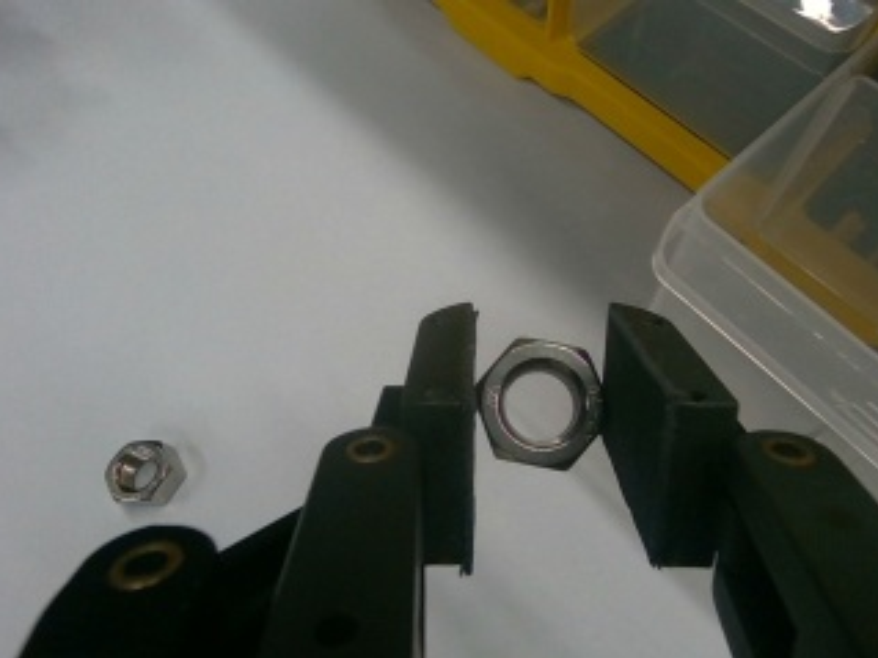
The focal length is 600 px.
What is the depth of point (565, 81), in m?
0.266
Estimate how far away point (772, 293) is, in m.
0.126
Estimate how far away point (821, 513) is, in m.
0.061
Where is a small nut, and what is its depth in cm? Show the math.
Pixel: (144, 472)
Opposite edges: (143, 501), (148, 440)
Apparent span = √((148 − 143)² + (501 − 440)²) = 61 px
Actual span ≈ 2.0 cm
Distance from the camera = focal length × actual span ÷ apparent span = 600 × 2.0 ÷ 61 = 19.7 cm
